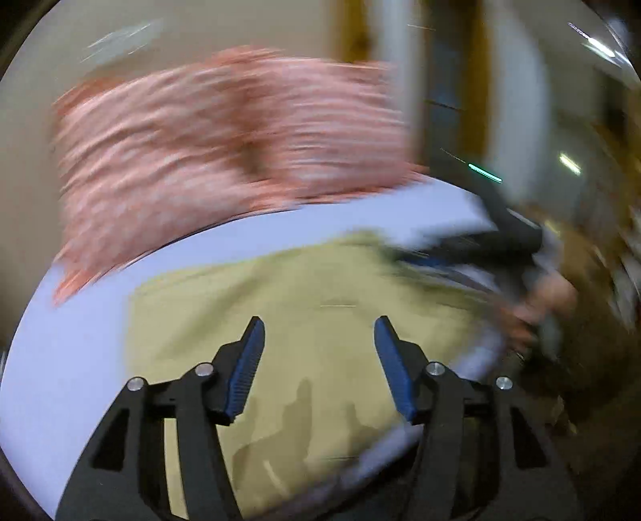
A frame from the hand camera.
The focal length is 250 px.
Input: How far does the camera sit from pixel (194,261)?
Output: Estimated at 13.8 inches.
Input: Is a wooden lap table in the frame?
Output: No
Input: Give the pixel coordinates of any pillows.
Output: (224,140)
